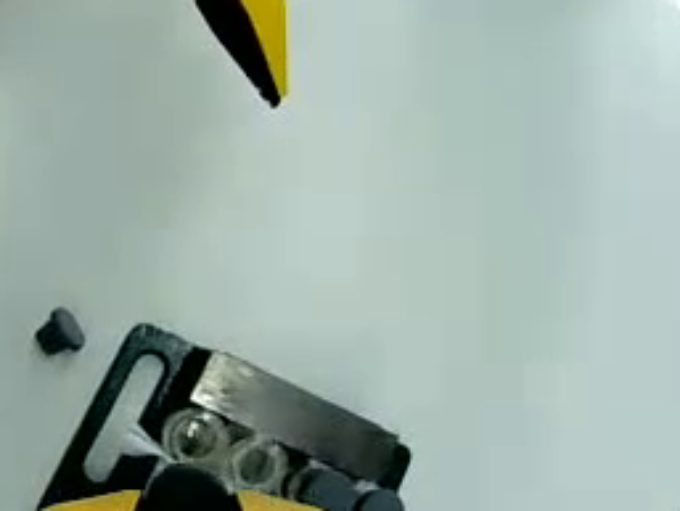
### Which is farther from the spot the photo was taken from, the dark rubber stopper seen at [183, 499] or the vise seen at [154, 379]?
the vise

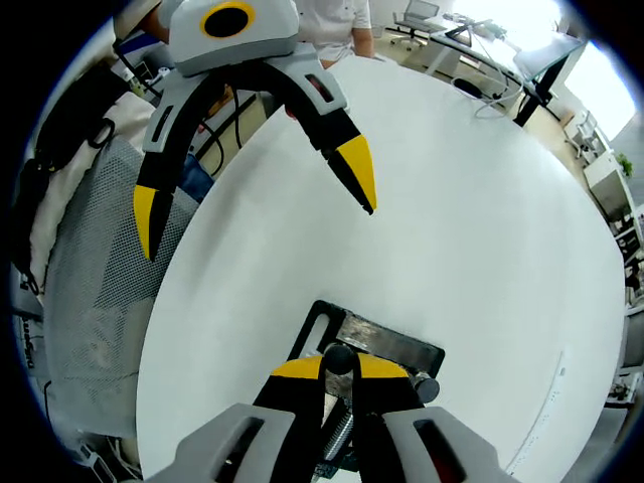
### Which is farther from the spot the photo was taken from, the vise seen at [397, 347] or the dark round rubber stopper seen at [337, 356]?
the vise

